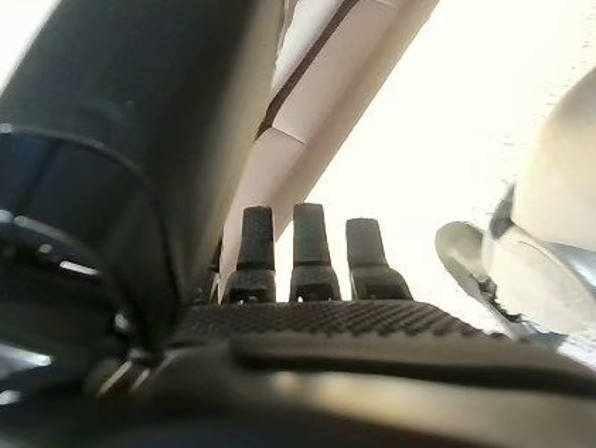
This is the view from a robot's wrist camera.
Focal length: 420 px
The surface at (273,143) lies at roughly 559 mm from the camera.
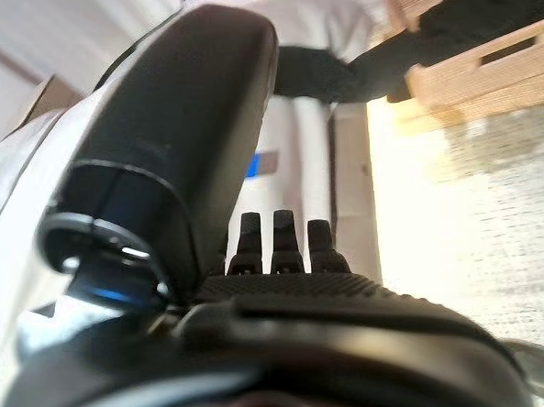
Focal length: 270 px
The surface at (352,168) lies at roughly 549 mm from the camera.
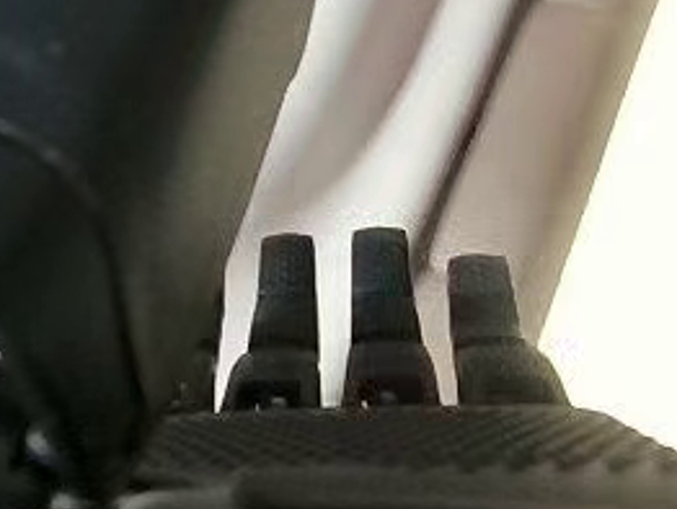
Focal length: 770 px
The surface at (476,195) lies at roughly 545 mm from the camera.
